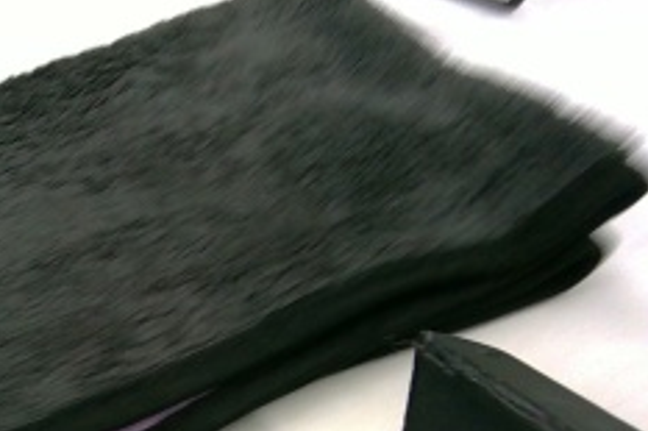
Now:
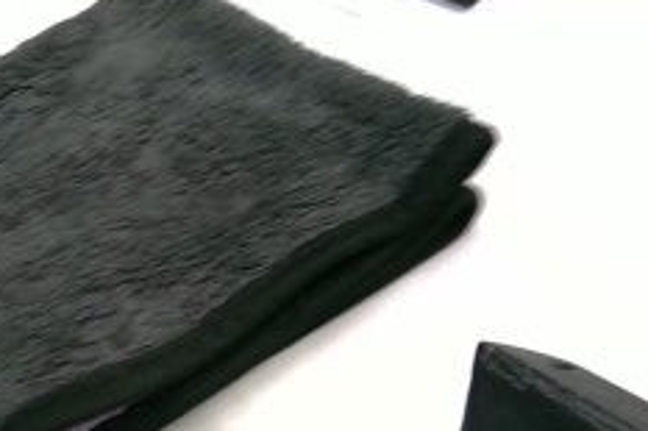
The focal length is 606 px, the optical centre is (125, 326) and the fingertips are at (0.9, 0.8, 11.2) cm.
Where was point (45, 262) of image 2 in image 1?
[119, 238]
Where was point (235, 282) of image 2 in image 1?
[309, 283]
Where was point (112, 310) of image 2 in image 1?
[171, 308]
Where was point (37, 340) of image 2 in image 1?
[95, 340]
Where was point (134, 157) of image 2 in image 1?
[233, 143]
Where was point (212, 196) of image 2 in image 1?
[304, 197]
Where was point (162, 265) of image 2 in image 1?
[234, 260]
